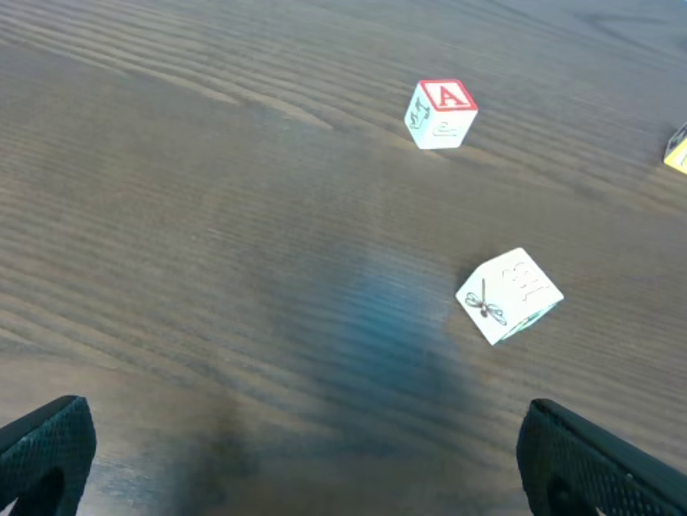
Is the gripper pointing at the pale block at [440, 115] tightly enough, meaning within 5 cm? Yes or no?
no
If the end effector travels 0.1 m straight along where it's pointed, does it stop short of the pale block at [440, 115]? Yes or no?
yes
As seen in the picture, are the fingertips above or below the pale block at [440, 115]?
below
